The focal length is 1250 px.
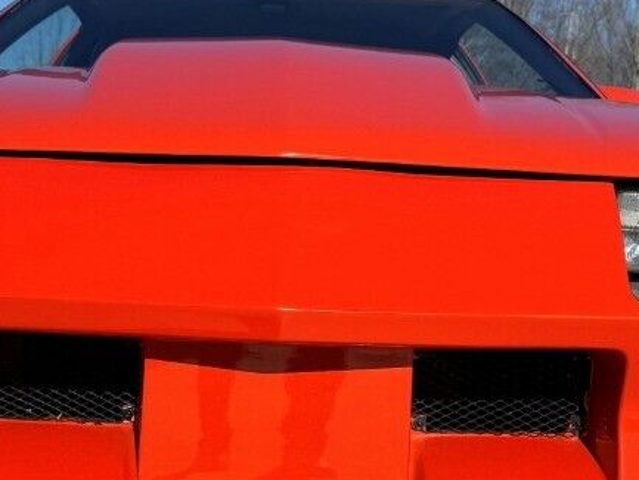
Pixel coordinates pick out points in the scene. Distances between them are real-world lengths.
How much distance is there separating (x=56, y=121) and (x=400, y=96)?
1.71 feet

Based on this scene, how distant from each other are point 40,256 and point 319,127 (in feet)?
1.39

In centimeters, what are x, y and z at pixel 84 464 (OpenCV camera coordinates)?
(-34, 32, 177)

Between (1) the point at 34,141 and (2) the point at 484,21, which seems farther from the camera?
(2) the point at 484,21

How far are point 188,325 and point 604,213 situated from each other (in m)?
0.61

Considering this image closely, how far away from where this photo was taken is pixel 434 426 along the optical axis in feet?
6.37

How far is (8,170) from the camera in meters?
1.75

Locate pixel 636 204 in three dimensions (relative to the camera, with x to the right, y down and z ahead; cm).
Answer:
(47, -5, 190)

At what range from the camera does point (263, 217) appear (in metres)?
1.71

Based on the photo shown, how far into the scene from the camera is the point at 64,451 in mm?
1797

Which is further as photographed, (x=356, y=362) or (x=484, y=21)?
(x=484, y=21)

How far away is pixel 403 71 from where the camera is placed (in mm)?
2103

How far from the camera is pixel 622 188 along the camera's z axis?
6.10 ft

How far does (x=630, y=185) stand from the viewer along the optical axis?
186cm

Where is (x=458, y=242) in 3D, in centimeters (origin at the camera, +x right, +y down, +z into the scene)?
(19, 1, 175)

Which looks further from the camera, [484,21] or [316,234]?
[484,21]

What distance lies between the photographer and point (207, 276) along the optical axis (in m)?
1.70

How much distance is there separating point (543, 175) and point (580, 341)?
0.24m

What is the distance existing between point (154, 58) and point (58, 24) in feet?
3.84

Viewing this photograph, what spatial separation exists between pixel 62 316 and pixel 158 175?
0.77 feet

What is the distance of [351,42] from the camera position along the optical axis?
122 inches
